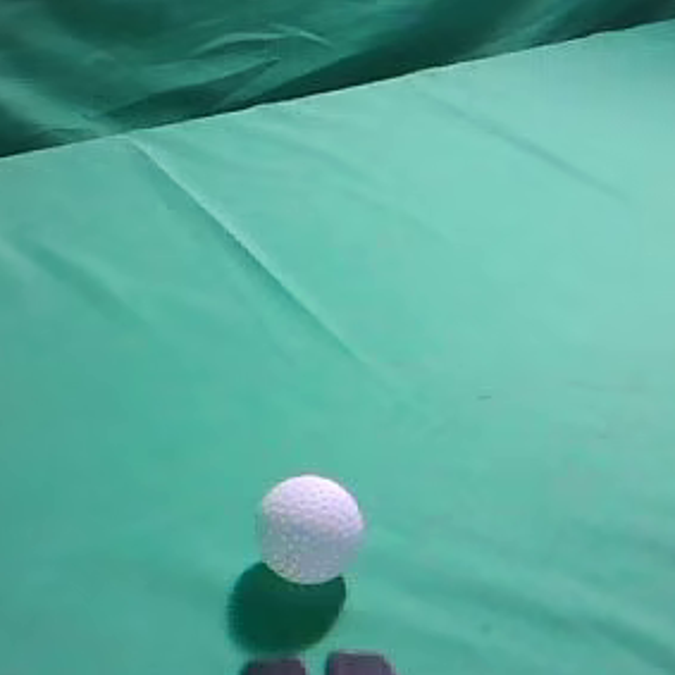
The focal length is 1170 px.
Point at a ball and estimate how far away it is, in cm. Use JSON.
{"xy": [308, 514], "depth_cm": 41.2}
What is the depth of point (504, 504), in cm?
47.3
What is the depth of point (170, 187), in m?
0.699
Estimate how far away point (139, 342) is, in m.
0.567
